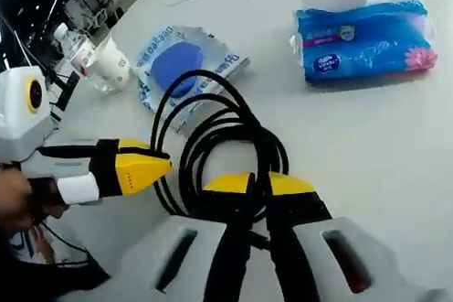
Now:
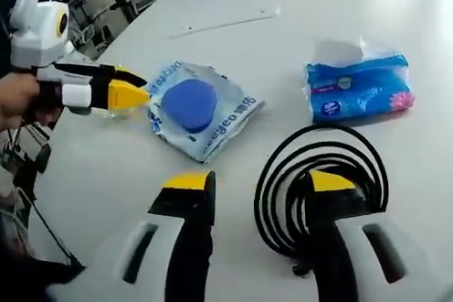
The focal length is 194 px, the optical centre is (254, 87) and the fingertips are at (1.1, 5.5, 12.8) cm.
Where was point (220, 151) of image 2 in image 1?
[195, 117]
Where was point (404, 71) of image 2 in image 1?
[422, 21]
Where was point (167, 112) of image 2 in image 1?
[155, 78]
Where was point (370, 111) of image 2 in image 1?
[378, 68]
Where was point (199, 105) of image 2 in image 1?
[184, 68]
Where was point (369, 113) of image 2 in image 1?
[377, 71]
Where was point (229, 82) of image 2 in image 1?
[215, 41]
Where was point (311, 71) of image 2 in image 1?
[302, 18]
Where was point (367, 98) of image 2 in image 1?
[375, 52]
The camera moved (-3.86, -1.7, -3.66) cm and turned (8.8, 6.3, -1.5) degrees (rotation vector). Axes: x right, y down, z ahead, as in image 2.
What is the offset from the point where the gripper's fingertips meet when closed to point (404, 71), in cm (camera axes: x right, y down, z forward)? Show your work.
In image 1: (422, 21)
Lens distortion: too large to triangulate
Depth by eye ~ 18.2 cm
Right of the camera ~ 18.0 cm
Down from the camera ~ -1.9 cm
Offset = (right, down, depth) - fingertips = (18.0, -1.9, 18.2) - (1.1, 5.5, 12.8) = (16.9, -7.4, 5.4) cm
Between the fingers? no
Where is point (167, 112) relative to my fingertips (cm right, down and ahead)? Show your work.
In image 1: (155, 78)
Lens distortion: too large to triangulate
Depth by eye ~ 26.8 cm
Right of the camera ~ -13.1 cm
Down from the camera ~ 3.7 cm
Offset = (right, down, depth) - fingertips = (-13.1, 3.7, 26.8) - (1.1, 5.5, 12.8) = (-14.2, -1.8, 14.0) cm
Between the fingers? no
